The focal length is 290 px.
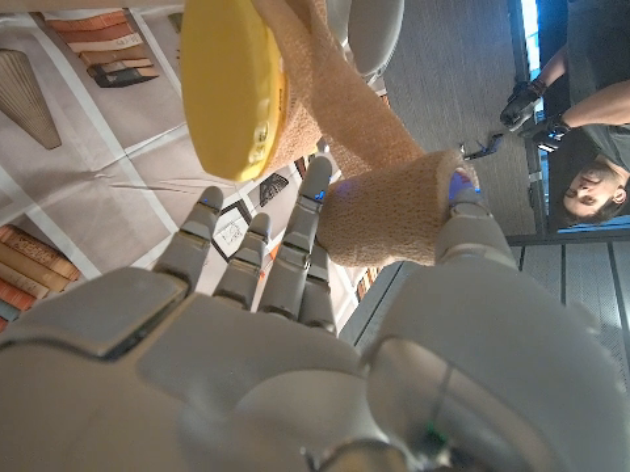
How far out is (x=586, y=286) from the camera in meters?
1.538

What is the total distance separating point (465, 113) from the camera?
72.33 inches

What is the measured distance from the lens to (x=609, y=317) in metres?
1.362

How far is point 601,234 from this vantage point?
1740mm

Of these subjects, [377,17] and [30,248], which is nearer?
[377,17]

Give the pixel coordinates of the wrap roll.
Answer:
(387, 209)

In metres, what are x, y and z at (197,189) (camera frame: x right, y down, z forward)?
(-0.238, -0.086, 0.578)

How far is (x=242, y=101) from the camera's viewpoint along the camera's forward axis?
153mm

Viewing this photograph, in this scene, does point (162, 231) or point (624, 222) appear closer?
point (162, 231)

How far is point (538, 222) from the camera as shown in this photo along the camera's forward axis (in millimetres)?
1866

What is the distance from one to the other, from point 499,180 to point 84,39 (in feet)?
6.764

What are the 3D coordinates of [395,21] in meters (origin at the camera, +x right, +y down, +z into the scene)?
(0.058, -0.144, 0.221)

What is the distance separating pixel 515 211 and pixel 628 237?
0.529m

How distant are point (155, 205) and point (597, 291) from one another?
196.3cm

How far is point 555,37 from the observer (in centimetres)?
153.4

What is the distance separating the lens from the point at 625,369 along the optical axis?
46.54 inches

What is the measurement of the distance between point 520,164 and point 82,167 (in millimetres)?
2071

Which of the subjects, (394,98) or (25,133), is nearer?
(25,133)
